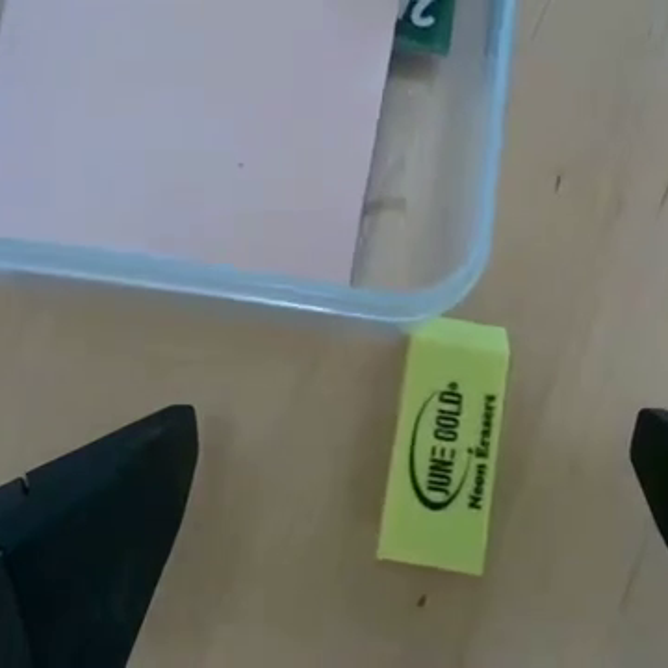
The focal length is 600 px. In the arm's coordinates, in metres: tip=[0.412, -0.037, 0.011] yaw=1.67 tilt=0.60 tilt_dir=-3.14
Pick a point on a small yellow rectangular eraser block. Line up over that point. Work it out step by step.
Small yellow rectangular eraser block: pixel (446, 444)
Going straight down, the gripper lands at: (405, 448)
Error right in the picture ≈ 0.008 m
Error up in the picture ≈ 0.000 m
Picture right, in the arm's axes = (cos(yaw), sin(yaw)) = (cos(1.67), sin(1.67)) = (-0.099, 0.995)
Picture up, in the arm's axes = (-sin(yaw), cos(yaw)) = (-0.995, -0.099)
Move = error right · picture right + error up · picture up = 0.008 · (-0.099, 0.995) + 0.000 · (-0.995, -0.099) = (-0.001, 0.008) m
Target = tip + move = (0.412, -0.037) + (-0.001, 0.008) = (0.411, -0.029) m
Distance to move = √((-0.001)² + 0.008²) = 0.008 m
Lined up before the move (within 0.02 m)? 0.008 < 0.02, so yes
